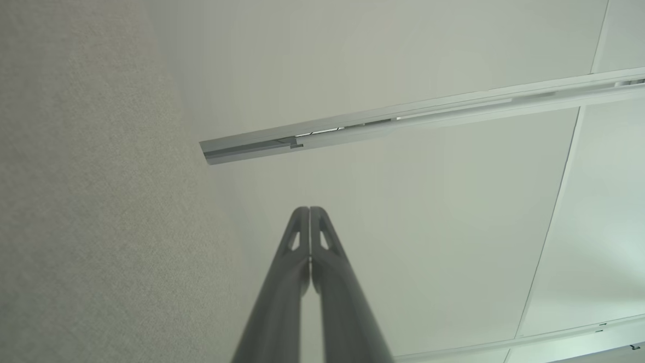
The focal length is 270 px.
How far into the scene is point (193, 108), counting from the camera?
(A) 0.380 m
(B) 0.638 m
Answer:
(B) 0.638 m
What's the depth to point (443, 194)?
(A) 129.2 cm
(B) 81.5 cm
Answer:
(B) 81.5 cm
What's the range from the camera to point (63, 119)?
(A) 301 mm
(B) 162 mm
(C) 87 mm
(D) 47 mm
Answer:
(B) 162 mm
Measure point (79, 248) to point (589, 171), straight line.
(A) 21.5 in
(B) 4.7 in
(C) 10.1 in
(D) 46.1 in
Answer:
(D) 46.1 in
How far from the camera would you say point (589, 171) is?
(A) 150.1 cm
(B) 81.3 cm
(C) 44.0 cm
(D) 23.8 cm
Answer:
(B) 81.3 cm
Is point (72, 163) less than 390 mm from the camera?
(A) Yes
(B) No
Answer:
(A) Yes
